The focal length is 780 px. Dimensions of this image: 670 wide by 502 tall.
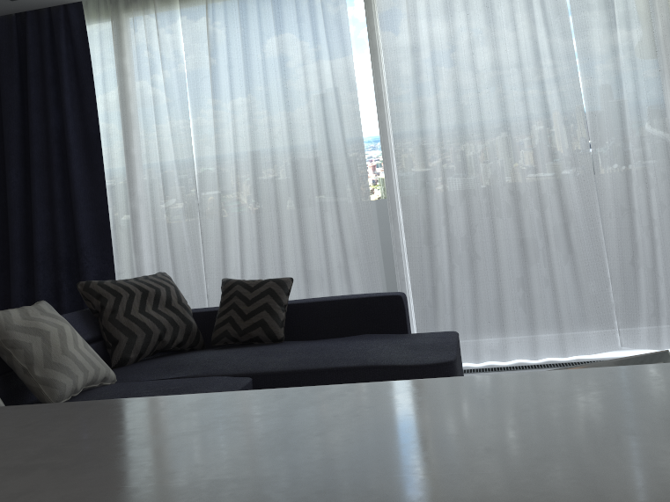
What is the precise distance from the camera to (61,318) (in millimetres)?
3260

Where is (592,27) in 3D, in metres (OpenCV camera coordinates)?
(1.49, -1.29, 4.46)

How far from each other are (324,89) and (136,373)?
6.91 ft

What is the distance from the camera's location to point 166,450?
1.43ft

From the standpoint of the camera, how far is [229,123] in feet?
16.2

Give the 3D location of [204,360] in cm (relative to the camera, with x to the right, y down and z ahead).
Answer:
(-60, 50, 365)

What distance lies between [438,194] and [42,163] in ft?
8.55

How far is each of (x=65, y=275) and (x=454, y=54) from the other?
285cm

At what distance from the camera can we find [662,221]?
4.48m

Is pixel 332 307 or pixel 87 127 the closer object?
pixel 332 307

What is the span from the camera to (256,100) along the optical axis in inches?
191

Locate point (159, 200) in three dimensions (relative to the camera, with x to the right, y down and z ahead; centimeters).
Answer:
(-114, -33, 503)

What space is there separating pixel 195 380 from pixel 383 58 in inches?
92.9

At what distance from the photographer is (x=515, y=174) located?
4.53 m

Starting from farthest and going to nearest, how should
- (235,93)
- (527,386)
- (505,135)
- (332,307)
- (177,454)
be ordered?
(235,93)
(505,135)
(332,307)
(527,386)
(177,454)

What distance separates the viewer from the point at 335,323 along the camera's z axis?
4178 millimetres

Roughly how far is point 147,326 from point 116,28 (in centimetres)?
218

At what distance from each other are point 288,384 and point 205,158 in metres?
2.06

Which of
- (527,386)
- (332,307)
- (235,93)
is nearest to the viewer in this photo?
(527,386)

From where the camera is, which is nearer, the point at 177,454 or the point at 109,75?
the point at 177,454

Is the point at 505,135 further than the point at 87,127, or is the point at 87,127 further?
the point at 87,127

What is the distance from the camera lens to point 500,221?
4.62 m

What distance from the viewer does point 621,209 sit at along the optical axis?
177 inches
